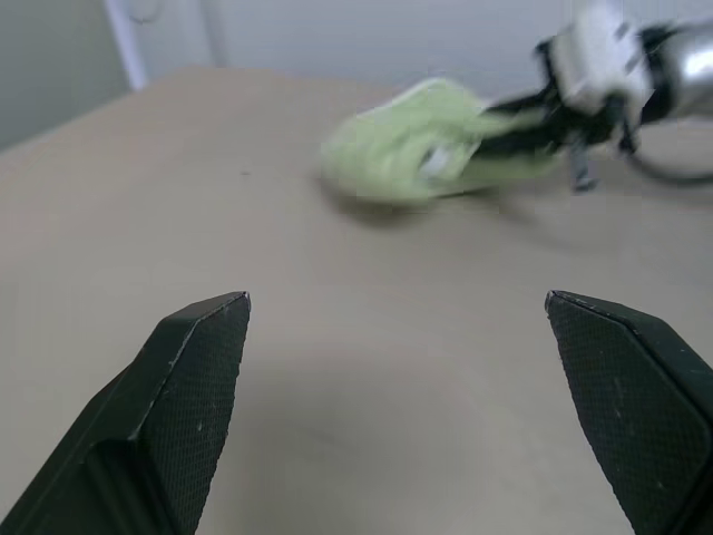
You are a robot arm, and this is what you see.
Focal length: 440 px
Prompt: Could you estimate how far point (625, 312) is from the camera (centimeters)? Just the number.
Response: 8

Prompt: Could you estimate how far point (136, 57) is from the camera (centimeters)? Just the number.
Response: 94

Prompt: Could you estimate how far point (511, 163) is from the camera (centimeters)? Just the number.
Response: 33

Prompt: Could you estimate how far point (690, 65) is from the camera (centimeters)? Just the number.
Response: 27

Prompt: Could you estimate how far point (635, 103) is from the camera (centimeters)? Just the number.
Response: 25

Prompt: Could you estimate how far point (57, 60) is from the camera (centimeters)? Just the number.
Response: 82

